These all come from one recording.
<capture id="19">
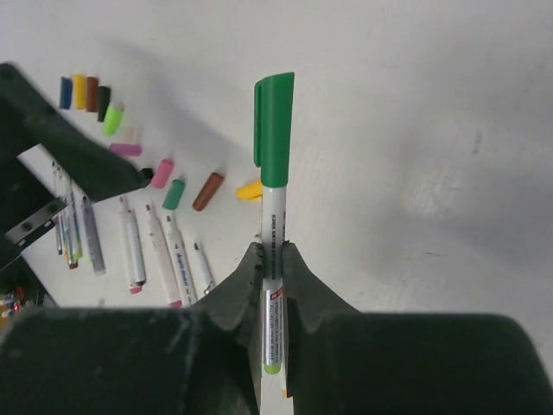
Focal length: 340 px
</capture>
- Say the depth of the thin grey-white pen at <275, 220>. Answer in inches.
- approximately 5.4 inches
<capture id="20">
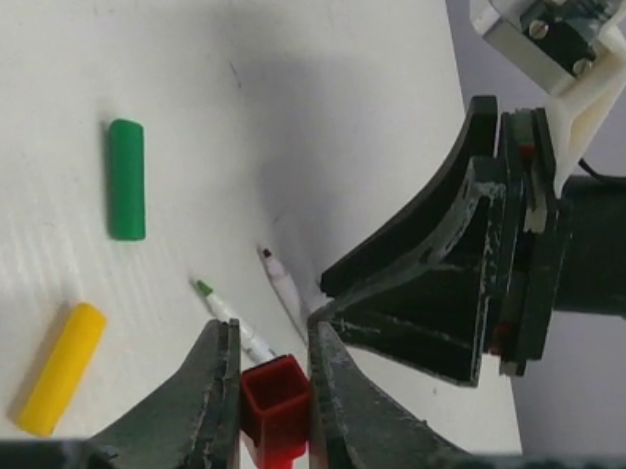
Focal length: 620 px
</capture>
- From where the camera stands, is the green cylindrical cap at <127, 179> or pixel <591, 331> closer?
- the green cylindrical cap at <127, 179>
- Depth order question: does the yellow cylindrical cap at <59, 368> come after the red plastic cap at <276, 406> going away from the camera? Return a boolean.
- true
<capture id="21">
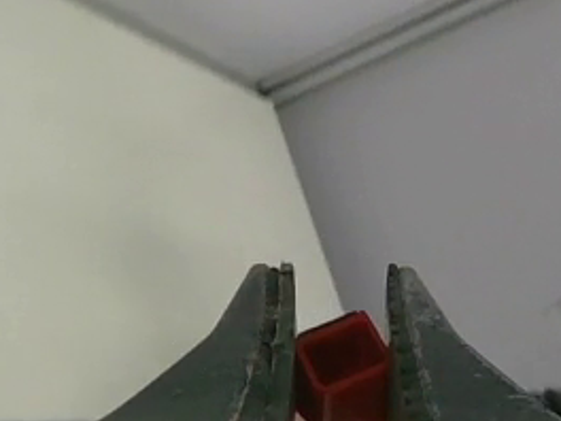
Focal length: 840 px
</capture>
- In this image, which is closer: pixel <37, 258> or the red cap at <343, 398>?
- the red cap at <343, 398>
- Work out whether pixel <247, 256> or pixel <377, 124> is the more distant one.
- pixel <377, 124>
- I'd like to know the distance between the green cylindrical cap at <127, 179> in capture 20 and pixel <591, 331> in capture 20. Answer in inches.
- approximately 18.8 inches
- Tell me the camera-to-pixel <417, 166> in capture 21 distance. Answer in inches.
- approximately 32.4 inches
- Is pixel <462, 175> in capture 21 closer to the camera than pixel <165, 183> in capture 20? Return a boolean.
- false
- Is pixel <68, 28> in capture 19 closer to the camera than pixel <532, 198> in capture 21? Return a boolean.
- true
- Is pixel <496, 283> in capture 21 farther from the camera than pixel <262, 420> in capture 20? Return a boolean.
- true
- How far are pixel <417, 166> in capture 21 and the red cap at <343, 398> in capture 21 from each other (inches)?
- approximately 27.9 inches
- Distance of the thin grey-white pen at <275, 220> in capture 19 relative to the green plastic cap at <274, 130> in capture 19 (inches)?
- approximately 1.4 inches
